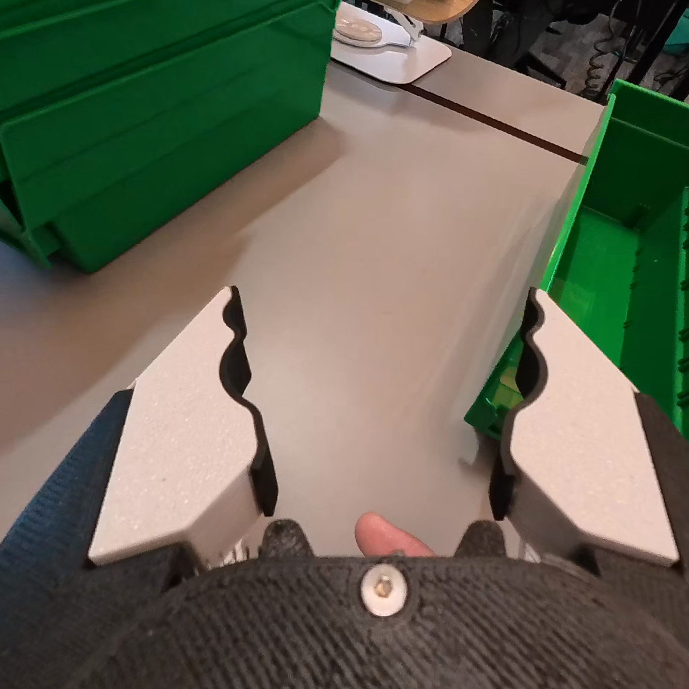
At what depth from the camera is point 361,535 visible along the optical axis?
0.427 feet

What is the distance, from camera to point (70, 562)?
0.063 metres

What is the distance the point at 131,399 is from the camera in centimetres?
8.8

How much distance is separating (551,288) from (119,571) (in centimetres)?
30.8

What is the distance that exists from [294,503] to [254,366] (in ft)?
0.261

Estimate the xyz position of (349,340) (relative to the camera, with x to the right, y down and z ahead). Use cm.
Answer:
(0.5, -0.4, 25.1)

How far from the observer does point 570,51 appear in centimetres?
232.5

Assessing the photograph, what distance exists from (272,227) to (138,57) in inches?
4.86

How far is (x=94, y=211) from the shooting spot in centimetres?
23.2

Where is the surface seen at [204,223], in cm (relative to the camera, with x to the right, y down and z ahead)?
(-10.1, -9.1, 29.4)

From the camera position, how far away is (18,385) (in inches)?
8.71

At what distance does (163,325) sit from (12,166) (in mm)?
99

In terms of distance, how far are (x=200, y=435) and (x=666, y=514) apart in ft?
0.267

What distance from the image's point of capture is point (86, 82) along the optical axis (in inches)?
7.40

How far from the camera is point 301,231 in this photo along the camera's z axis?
0.979 ft

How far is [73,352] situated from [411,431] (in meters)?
0.192

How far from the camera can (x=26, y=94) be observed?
171mm

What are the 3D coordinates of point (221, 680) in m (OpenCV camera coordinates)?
(-0.013, 0.036, 0.047)
